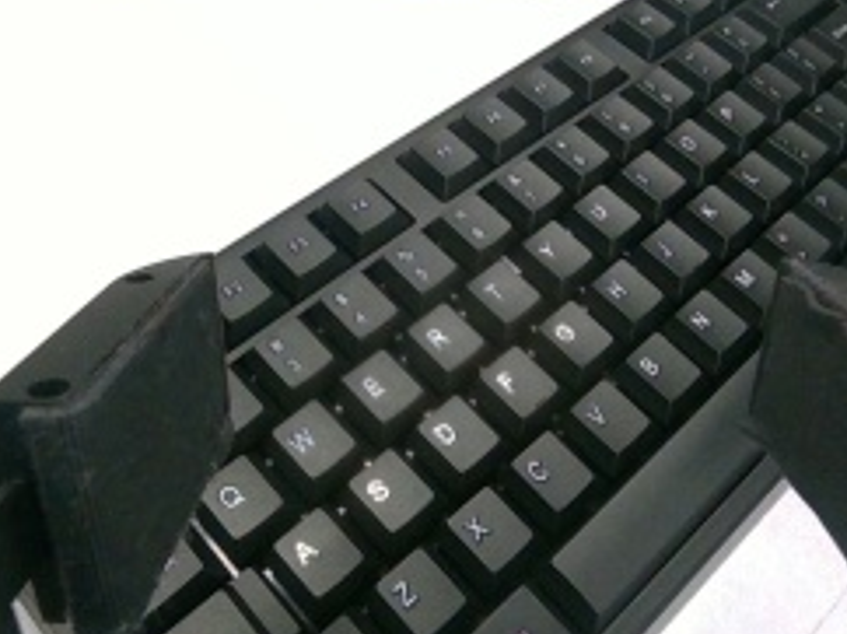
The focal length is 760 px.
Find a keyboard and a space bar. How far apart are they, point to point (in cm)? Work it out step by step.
Keyboard: pixel (495, 474), depth ≈ 16.4 cm
Space bar: pixel (596, 572), depth ≈ 15.2 cm
Gap across the image ≈ 2.7 cm
Depth gap = 16.4 - 15.2 = 1.2 cm
Total distance = √(gap across the image² + depth gap²) = √(2.7² + 1.2²) = 3.0 cm
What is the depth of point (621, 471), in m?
0.165
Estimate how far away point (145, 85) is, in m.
0.231
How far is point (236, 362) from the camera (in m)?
0.169
